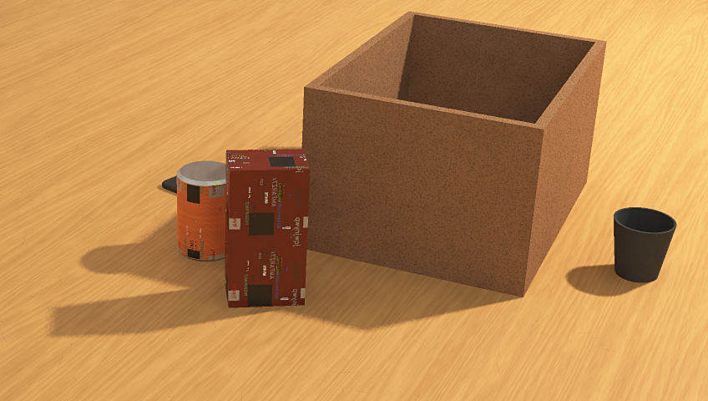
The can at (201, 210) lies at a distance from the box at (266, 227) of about 14 centimeters.
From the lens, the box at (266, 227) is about 139 centimeters away.
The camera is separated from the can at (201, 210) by 150 centimeters.
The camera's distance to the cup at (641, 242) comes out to 151 centimeters.
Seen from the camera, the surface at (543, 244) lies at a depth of 156 centimeters.
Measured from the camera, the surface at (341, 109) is 148 centimeters away.
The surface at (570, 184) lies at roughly 168 centimeters from the camera.
